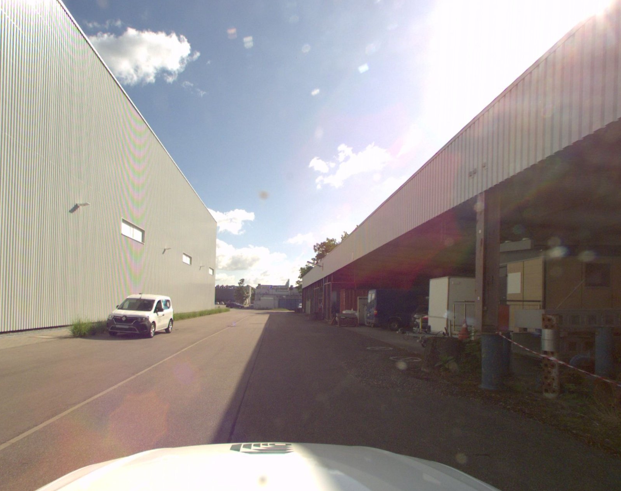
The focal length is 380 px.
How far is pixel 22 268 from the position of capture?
13.1 m

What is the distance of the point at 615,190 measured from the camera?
13242mm

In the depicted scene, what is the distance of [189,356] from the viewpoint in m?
10.3

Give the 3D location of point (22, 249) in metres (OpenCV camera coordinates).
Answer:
(-11.21, 0.05, 13.21)

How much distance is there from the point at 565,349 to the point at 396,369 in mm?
3072

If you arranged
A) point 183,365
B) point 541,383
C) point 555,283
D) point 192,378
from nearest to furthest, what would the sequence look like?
point 541,383
point 192,378
point 183,365
point 555,283

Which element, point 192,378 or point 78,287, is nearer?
point 192,378

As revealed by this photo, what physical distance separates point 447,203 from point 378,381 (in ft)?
17.6

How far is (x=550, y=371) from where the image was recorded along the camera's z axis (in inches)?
249

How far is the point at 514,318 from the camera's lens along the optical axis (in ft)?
26.2

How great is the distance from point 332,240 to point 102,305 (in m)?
53.7

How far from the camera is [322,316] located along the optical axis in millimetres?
34156

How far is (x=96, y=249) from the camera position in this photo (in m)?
19.3

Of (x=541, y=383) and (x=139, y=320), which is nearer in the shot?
(x=541, y=383)

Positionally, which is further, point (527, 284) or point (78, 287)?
point (78, 287)

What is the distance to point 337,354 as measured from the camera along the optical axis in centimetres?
1109

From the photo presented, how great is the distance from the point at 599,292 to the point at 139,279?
24862mm

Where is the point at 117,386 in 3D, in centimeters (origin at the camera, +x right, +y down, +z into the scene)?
(-366, 259, 637)

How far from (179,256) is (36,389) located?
107ft

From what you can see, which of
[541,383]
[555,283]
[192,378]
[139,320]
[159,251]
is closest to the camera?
[541,383]

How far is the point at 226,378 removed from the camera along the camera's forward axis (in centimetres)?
722

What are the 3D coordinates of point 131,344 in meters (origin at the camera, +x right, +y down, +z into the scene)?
(-6.30, 3.36, 12.08)

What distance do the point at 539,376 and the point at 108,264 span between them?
2106 cm
